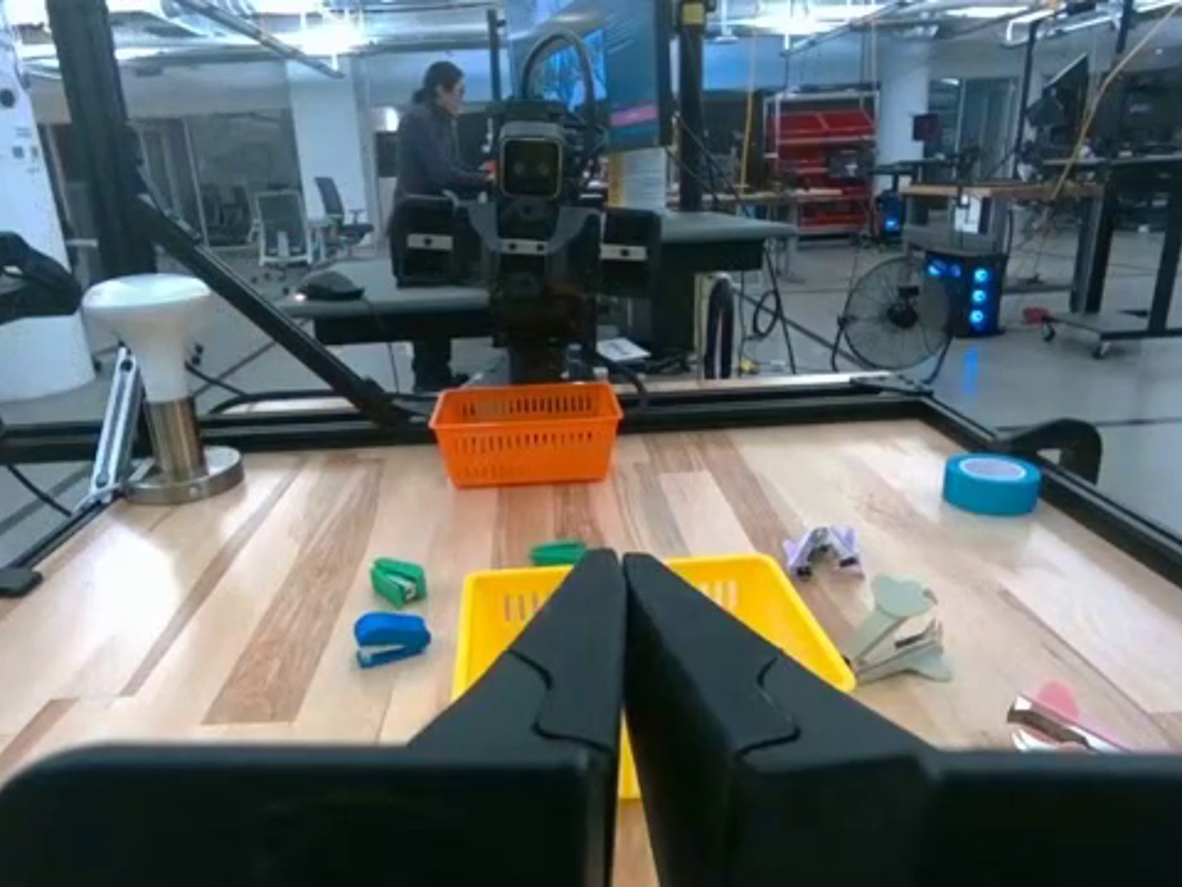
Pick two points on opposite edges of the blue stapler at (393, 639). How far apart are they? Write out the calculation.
Physical span ≈ 3.9 cm
Edges: (355, 639), (429, 639)
Apparent span = 429 - 355 = 74 px
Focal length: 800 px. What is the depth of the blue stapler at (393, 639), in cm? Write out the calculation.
Distance from the camera = focal length * physical span / apparent span = 800 * 3.9 / 74 = 42.2 cm
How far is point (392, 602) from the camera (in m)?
0.484
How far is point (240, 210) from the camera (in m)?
4.787
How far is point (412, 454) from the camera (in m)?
0.731
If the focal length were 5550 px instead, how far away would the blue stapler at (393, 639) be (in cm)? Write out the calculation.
Distance from the camera = focal length * physical span / apparent span = 5550 * 3.9 / 74 = 292.5 cm
